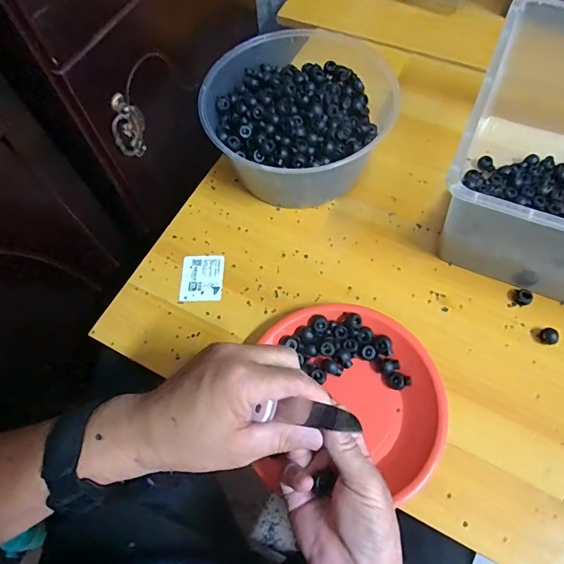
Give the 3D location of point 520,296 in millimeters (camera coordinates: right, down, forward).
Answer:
(258, 16, 448)

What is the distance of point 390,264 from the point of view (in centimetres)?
48.6

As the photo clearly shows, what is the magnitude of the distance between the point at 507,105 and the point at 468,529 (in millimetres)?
540

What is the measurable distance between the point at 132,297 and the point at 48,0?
0.969 feet

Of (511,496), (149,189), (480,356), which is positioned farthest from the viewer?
(149,189)

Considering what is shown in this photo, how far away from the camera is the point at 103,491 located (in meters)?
0.292

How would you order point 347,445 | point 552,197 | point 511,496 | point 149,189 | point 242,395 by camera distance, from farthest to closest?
point 149,189 → point 552,197 → point 511,496 → point 347,445 → point 242,395

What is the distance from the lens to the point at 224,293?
48.6 cm

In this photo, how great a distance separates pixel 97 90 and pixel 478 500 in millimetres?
597

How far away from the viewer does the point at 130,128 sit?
0.519 metres

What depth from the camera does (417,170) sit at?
0.541 meters

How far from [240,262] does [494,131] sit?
37.9 cm

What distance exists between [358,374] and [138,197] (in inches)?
16.33

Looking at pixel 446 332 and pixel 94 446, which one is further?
pixel 446 332

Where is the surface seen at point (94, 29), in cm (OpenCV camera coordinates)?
(-18.9, -25.4, 41.9)

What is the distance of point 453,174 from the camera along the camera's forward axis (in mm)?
363

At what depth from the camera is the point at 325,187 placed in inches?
19.53

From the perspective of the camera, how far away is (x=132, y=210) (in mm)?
622

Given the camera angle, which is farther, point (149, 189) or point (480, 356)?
point (149, 189)

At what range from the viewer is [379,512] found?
0.289 metres

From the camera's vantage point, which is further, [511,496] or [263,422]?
[511,496]

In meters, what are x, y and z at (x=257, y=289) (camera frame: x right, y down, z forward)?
(-0.029, 0.008, 0.485)

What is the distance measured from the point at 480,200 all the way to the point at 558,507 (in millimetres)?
286
